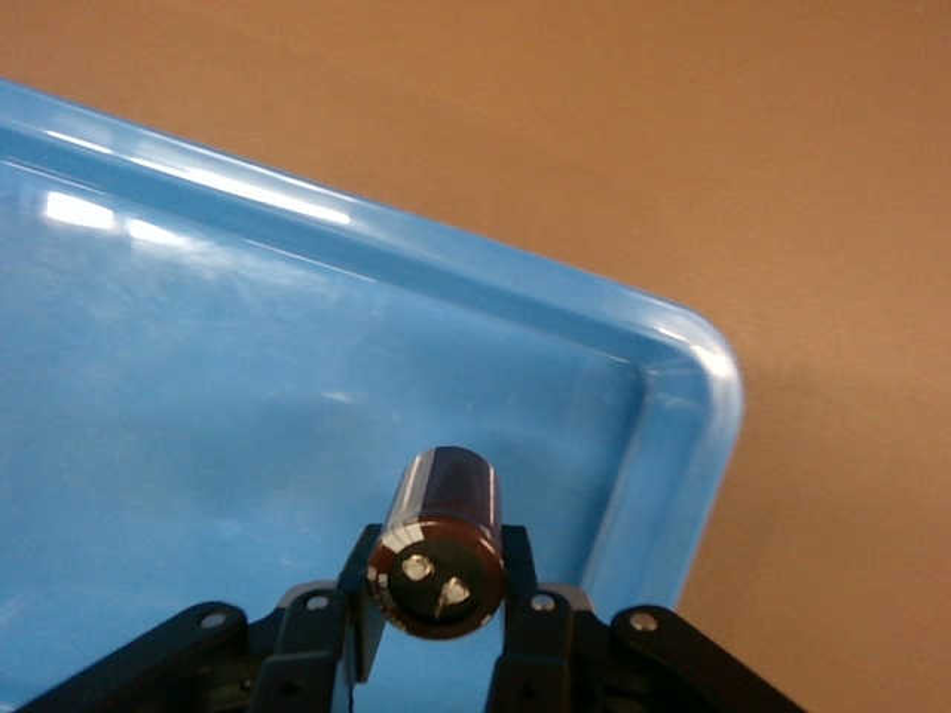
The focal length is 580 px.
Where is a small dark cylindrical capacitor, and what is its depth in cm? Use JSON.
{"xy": [437, 568], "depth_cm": 12.3}
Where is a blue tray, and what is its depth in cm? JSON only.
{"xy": [239, 340], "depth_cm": 21.4}
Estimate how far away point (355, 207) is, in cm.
18.0
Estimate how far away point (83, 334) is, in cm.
20.9
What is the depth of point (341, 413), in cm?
22.1
